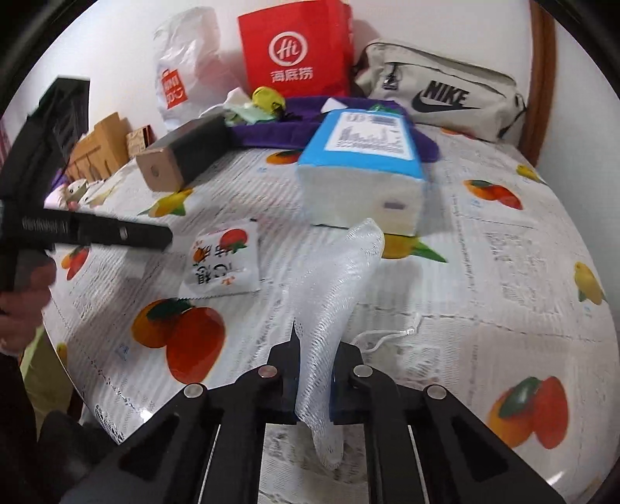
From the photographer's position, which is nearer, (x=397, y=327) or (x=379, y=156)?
(x=397, y=327)

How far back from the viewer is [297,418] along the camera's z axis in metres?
0.07

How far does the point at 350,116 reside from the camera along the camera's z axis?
213 millimetres

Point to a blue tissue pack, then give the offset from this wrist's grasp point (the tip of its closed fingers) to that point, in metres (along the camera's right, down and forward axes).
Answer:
(364, 167), offset (0.031, -0.098, 0.013)

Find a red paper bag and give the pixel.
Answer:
(294,50)

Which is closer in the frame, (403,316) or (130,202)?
(403,316)

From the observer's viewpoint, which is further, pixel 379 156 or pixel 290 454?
pixel 379 156

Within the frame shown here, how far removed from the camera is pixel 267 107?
0.32 metres

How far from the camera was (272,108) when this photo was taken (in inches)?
12.77

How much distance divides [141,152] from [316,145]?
250 millimetres

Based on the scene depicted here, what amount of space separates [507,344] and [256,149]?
0.36 m

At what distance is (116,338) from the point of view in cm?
12.9

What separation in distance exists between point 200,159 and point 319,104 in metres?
0.28

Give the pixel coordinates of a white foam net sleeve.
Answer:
[341,278]

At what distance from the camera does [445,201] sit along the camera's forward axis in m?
0.21

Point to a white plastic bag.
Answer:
(181, 66)

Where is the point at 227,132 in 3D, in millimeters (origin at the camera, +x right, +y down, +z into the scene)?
(-131, -196, 301)

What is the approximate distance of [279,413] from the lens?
64mm

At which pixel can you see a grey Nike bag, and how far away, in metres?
[441, 97], 0.322 metres

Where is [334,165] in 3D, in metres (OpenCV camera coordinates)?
(0.013, -0.064, 0.146)

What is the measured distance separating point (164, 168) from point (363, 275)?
0.27 meters

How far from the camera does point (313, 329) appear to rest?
3.42 inches
